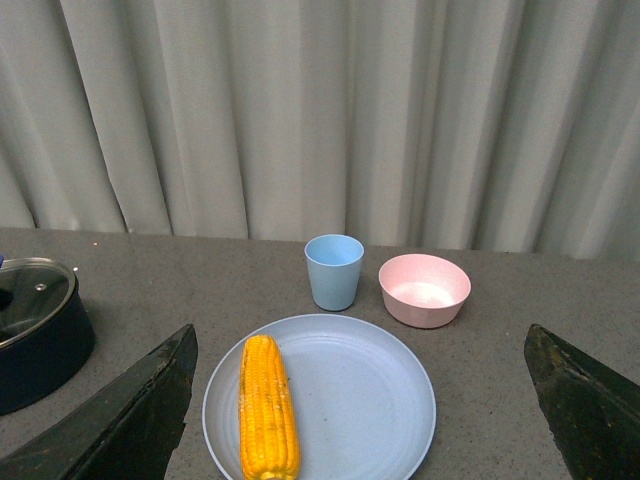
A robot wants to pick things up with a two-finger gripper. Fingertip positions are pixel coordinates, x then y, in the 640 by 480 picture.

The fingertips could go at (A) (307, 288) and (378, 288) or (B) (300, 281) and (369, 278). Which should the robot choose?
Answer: B

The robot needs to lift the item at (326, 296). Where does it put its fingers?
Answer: [[300, 278], [367, 280]]

